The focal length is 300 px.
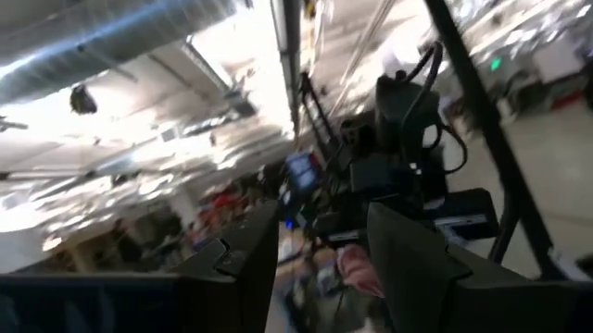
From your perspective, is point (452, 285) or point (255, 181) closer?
point (452, 285)

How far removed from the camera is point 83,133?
3.948 meters

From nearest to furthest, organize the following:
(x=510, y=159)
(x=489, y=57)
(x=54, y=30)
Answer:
(x=510, y=159), (x=54, y=30), (x=489, y=57)

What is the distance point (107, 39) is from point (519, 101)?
18.023ft

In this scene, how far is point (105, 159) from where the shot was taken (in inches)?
184.83

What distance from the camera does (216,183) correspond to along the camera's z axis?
17.371 ft

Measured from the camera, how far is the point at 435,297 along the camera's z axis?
0.209 feet

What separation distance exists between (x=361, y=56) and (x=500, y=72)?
2217mm

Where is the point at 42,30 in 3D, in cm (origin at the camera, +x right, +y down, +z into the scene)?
(-173.7, -93.7, 201.3)

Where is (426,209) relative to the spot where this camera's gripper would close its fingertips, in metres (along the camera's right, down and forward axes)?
(0.121, 0.022, 0.197)

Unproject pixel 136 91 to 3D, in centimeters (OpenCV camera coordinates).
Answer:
(-200.3, -96.7, 368.8)

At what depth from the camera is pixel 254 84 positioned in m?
4.469

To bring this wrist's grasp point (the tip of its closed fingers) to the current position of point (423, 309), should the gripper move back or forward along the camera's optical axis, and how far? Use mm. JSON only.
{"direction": "back", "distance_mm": 41}

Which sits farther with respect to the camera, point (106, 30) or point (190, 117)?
point (190, 117)

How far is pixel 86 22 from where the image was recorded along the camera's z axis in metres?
2.004

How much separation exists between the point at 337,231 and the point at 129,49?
2598mm

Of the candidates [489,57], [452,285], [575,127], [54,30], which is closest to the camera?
[452,285]

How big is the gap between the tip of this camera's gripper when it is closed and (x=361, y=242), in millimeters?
252

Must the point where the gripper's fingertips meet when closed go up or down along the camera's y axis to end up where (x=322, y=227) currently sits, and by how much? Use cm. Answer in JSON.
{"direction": "down", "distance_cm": 5.1}

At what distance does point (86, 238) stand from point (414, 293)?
19.817ft

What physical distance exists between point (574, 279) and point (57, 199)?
5839 millimetres

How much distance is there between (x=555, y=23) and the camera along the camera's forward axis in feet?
13.774

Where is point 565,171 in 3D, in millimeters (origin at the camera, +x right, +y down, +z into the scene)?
(2997, 28, 3330)

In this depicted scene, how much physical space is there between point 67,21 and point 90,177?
3519 millimetres

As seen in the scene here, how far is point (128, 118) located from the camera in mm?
4182

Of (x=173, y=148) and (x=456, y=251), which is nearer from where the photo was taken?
(x=456, y=251)

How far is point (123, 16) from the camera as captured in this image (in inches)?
78.99
